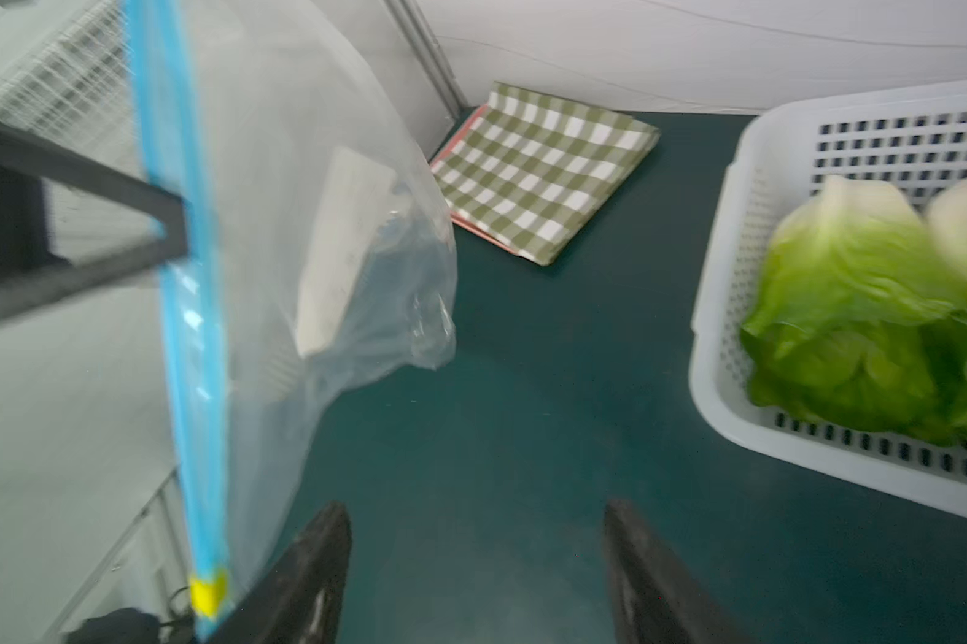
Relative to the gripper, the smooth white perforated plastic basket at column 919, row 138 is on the right.
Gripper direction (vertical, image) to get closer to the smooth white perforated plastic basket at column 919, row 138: up.
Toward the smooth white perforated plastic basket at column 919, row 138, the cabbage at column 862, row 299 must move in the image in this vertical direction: up.
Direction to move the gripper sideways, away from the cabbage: left.
